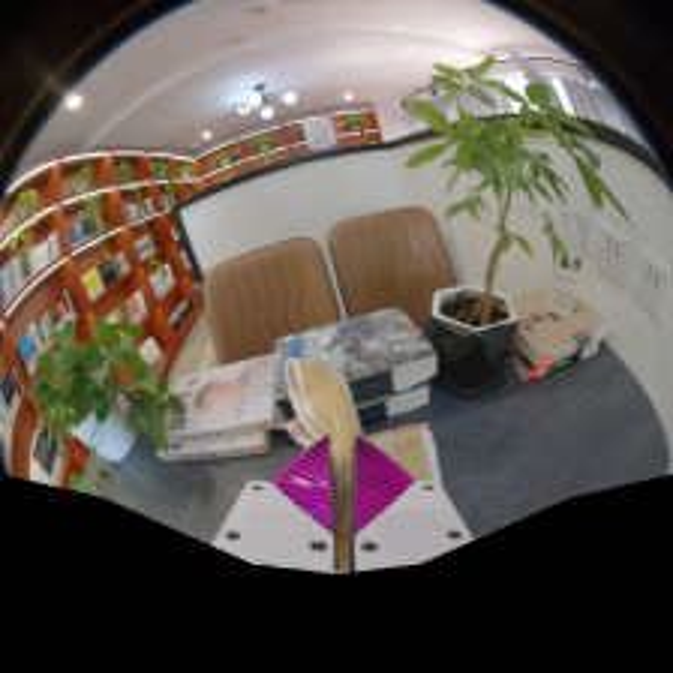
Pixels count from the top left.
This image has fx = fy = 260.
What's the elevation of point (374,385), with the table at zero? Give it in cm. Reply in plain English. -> Relative to the table, the height of point (374,385) is 6.5 cm.
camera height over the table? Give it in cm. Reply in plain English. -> The camera is 30.1 cm above the table.
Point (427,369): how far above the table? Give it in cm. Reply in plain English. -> Measured up from the table, point (427,369) is at 6.2 cm.
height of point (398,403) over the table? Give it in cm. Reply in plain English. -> Point (398,403) is 2.3 cm above the table.
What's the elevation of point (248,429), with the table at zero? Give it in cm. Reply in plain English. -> Measured up from the table, point (248,429) is at 3.7 cm.
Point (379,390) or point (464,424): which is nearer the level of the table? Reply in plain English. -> The one that's lower is point (464,424).
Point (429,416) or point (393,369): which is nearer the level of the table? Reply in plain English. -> The one that's lower is point (429,416).
